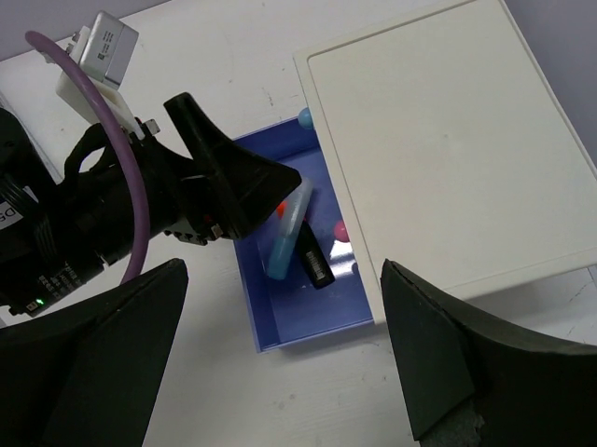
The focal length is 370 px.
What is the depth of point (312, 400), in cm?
38.4
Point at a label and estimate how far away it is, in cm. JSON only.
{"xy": [7, 216], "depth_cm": 17.8}
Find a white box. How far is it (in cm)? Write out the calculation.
Pixel: (448, 140)
Edges: (334, 190), (567, 119)
Size in the image = √((567 - 334)² + (190 - 119)²) = 244 px
Actual size ≈ 16.9 cm
Distance from the camera = focal length · actual size / size in the image = 370 · 16.9 / 244 = 25.6 cm
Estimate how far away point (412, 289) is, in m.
0.112
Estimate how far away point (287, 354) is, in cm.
40.1
